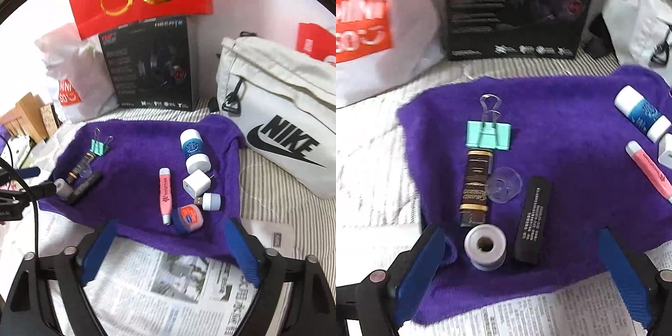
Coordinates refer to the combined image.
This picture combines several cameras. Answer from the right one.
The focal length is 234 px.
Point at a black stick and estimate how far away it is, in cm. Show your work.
Position in the image: (534, 219)
Edge pixels: (520, 218), (545, 222)
Span in pixels = √((545 − 520)² + (222 − 218)²) = 25 px
True span ≈ 2.1 cm
Distance = focal length × true span / span in pixels = 234 × 2.1 / 25 = 19.7 cm
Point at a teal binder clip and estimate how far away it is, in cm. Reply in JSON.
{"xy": [488, 134], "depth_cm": 22.8}
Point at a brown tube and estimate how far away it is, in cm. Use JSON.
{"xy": [477, 185], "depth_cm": 20.0}
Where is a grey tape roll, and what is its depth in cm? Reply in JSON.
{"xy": [485, 246], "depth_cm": 16.1}
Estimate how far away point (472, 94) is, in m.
0.244
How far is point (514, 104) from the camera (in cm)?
26.4
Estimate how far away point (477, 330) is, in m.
0.146
